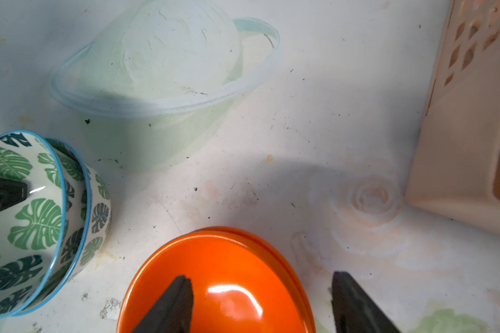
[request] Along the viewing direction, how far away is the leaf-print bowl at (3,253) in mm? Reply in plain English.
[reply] The camera is 199 millimetres from the leaf-print bowl at (3,253).
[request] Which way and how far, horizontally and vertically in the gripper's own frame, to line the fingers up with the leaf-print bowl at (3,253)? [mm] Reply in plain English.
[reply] Aligning the claw with the leaf-print bowl at (3,253) in the gripper's own frame takes 211 millimetres to the left and 77 millimetres down.
